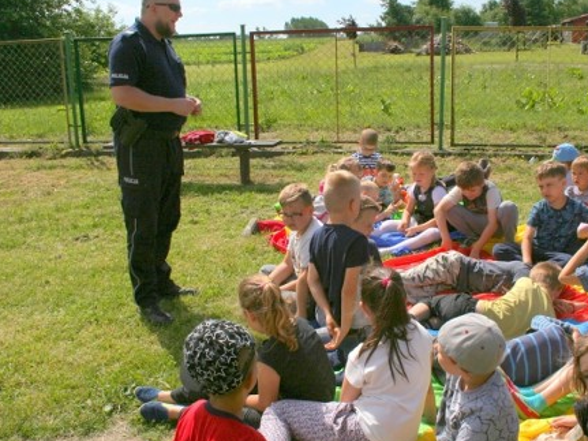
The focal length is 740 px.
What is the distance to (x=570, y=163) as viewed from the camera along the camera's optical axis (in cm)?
685

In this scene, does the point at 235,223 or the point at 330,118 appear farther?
the point at 330,118

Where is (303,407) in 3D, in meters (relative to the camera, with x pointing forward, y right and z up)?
(3.51, 0.05, -0.88)

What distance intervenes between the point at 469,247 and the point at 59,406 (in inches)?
141

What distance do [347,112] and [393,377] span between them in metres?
12.6

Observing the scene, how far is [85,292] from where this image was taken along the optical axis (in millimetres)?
5944

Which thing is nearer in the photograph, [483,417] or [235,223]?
[483,417]

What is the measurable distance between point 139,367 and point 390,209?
142 inches

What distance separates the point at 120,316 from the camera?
17.7 feet

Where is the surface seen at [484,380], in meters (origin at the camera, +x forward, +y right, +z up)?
(2.80, 0.73, -0.61)

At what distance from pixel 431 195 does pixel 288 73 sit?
12.1 m

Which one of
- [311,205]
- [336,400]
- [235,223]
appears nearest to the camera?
[336,400]

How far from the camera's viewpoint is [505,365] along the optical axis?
13.2ft

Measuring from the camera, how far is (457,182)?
6131 millimetres

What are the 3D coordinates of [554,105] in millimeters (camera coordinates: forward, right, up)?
(14391, 5140, 2264)

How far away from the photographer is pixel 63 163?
474 inches

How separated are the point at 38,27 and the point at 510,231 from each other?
22565 mm

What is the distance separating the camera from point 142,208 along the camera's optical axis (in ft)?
17.1

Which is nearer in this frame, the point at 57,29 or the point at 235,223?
the point at 235,223

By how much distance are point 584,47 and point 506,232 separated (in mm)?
22119

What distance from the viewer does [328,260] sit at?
13.9ft

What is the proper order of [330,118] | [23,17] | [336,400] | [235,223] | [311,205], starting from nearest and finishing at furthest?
[336,400], [311,205], [235,223], [330,118], [23,17]

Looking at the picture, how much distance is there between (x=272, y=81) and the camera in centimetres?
1882
